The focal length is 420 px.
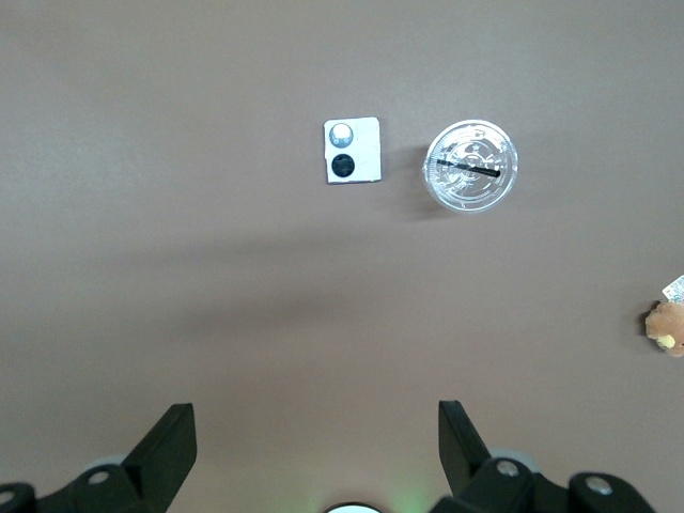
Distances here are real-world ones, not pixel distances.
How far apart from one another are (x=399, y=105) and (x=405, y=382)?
40.6 centimetres

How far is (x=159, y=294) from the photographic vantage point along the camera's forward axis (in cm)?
62.9

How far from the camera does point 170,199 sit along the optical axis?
1.961 ft

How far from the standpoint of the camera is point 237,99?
564 mm

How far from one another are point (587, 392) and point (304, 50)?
647mm

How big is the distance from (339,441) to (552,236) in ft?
1.484

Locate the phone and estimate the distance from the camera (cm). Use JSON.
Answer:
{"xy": [353, 151], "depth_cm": 56.9}

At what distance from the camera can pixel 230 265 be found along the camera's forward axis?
2.013 ft

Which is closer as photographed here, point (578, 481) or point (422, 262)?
point (578, 481)

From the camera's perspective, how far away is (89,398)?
26.47 inches

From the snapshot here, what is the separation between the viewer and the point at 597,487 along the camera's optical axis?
0.094 metres

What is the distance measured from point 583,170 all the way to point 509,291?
19.3 cm

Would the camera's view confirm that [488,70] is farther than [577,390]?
No

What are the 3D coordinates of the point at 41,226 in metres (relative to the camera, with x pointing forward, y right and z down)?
(0.615, -0.456, -0.048)

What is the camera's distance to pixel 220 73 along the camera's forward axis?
558 mm

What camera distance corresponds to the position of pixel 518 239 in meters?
0.584

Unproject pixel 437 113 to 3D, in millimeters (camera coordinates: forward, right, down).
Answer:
(555, 125, -194)

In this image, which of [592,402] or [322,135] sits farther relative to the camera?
[592,402]
